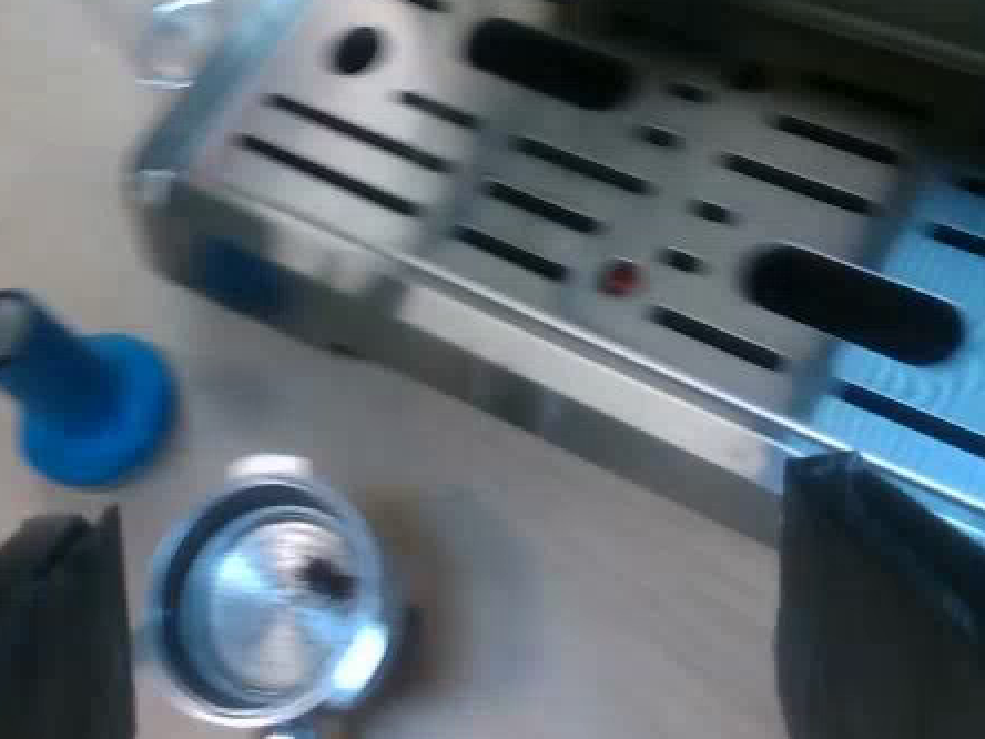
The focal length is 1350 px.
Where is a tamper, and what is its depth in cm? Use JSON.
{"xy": [80, 398], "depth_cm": 39.9}
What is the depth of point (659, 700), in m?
0.354
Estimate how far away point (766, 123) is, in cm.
36.0
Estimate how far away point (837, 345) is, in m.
0.326
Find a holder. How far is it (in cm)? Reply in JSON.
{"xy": [269, 620], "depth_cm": 34.3}
